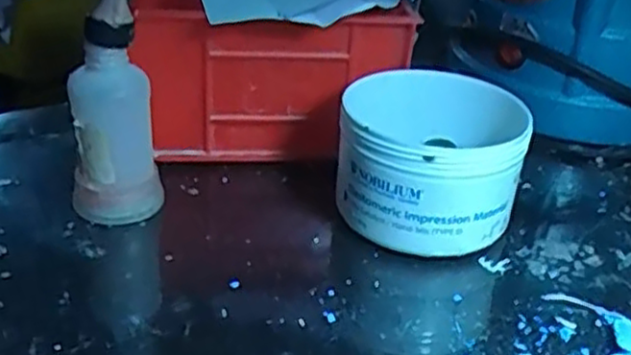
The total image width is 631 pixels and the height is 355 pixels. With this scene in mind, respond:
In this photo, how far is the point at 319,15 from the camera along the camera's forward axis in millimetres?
369

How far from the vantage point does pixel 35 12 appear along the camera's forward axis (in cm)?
69.5

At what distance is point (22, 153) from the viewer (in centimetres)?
42.8

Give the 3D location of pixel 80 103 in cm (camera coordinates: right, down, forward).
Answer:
(-10.7, -3.4, 33.9)

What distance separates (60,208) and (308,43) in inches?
5.98

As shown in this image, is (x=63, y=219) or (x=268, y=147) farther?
(x=268, y=147)

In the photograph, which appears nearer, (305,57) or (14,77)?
(305,57)

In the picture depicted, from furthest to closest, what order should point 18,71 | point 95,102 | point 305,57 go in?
point 18,71, point 305,57, point 95,102

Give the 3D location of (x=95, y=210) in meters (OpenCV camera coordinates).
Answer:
(-0.108, 0.016, 0.367)

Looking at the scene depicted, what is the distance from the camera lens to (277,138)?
41.9 centimetres

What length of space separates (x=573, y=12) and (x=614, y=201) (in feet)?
0.370

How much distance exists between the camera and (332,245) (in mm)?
365

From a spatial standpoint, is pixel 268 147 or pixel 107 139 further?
pixel 268 147

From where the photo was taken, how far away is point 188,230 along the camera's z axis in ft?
1.219

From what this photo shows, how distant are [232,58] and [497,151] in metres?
0.147

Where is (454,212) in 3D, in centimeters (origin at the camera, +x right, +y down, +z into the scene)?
(6.4, 1.6, 34.2)

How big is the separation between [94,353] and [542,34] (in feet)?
1.030

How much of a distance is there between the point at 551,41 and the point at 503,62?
0.032 m

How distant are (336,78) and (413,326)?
0.150 m

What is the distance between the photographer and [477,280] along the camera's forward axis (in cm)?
34.5

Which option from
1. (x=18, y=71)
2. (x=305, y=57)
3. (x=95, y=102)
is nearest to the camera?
(x=95, y=102)

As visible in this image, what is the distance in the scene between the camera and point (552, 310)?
328mm

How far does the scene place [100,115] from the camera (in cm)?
33.9
